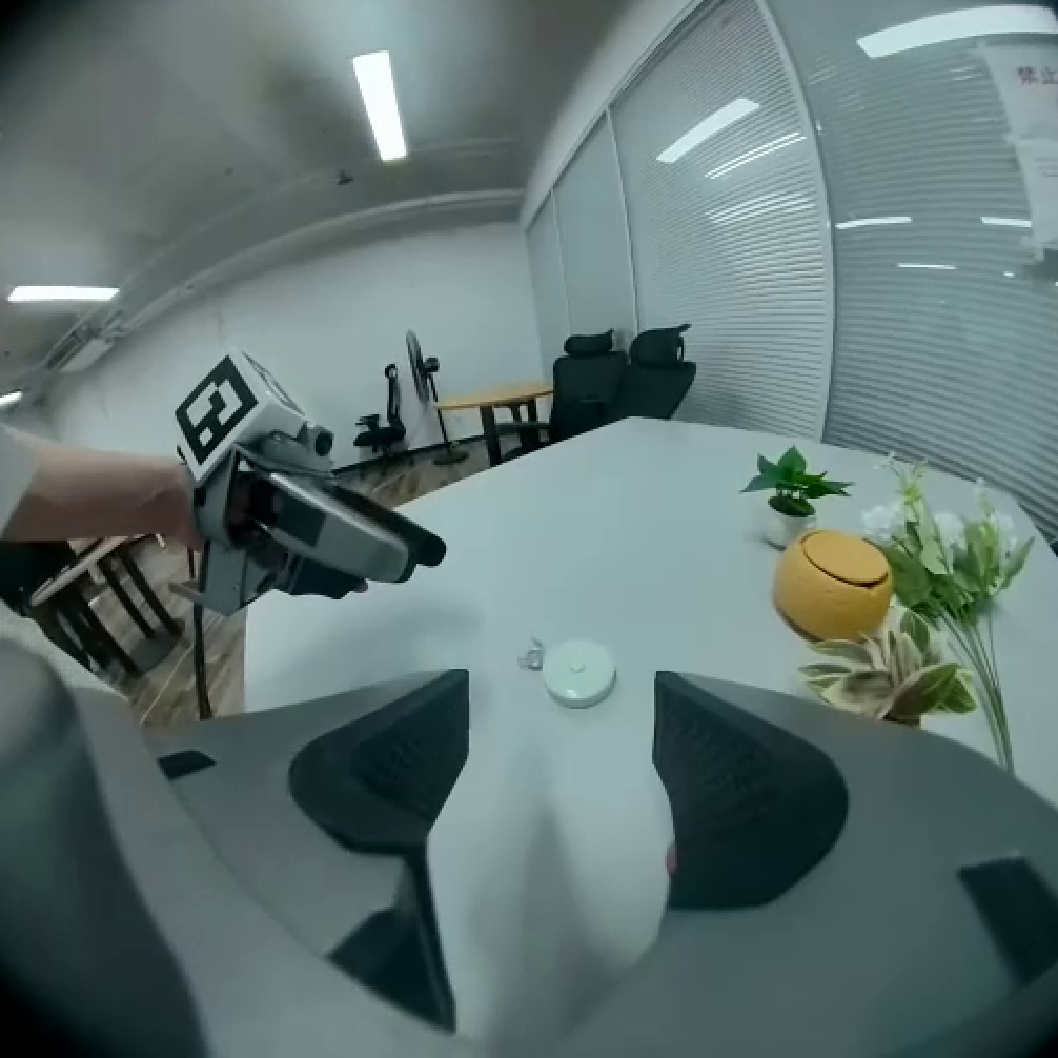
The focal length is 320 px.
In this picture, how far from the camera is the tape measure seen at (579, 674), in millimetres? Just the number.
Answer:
212
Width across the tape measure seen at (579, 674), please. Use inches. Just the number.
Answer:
1.9
